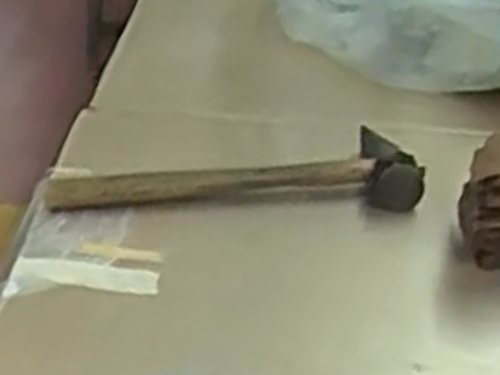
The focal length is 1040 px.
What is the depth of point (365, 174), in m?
0.692
